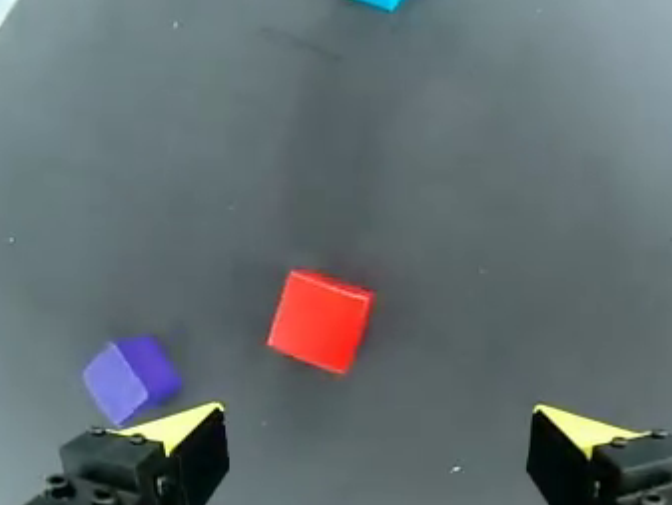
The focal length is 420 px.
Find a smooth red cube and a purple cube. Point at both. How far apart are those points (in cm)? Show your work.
Smooth red cube: pixel (320, 324), depth ≈ 14.7 cm
Purple cube: pixel (132, 378), depth ≈ 15.1 cm
Offset across the image ≈ 8.7 cm
Depth offset = 15.1 - 14.7 = 0.4 cm
Straight-line distance = √(offset across the image² + depth offset²) = √(8.7² + 0.4²) = 8.7 cm
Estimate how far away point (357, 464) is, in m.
0.17
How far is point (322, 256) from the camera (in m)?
0.18
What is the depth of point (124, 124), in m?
0.19
